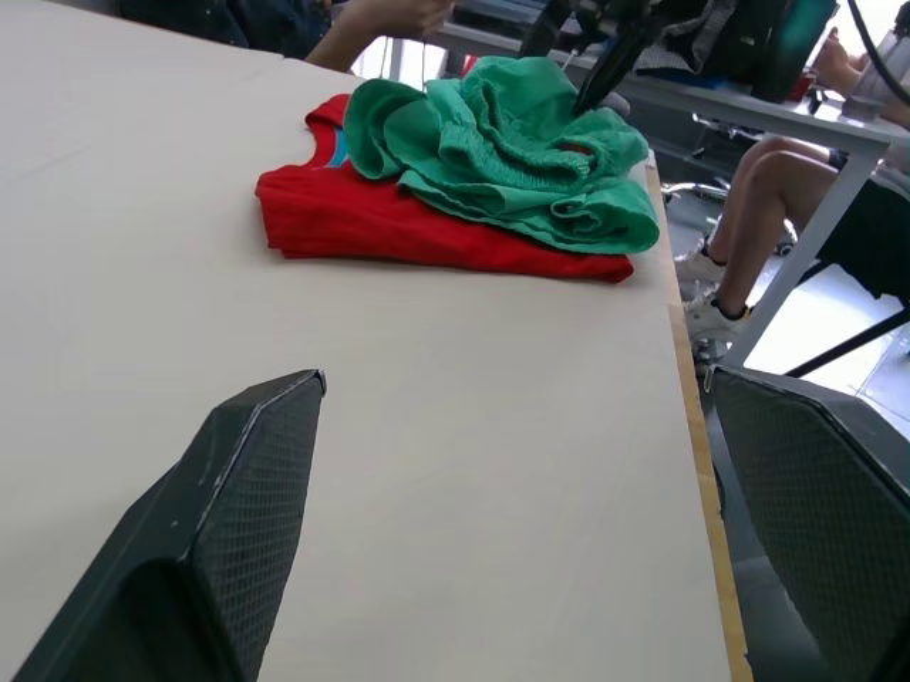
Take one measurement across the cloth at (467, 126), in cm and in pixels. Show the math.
Actual size ≈ 20.2 cm
Edge pixels: (356, 91), (627, 177)
Size in the image = √((627 − 356)² + (177 − 91)²) = 284 px
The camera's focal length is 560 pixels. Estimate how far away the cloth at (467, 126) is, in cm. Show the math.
Depth = focal length × actual size ÷ size in the image = 560 × 20.2 ÷ 284 = 39.8 cm
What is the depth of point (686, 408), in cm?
27.2
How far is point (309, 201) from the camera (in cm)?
32.1
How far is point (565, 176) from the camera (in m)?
0.38
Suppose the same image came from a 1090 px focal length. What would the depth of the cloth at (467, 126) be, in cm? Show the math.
Depth = focal length × actual size ÷ size in the image = 1090 × 20.2 ÷ 284 = 77.5 cm
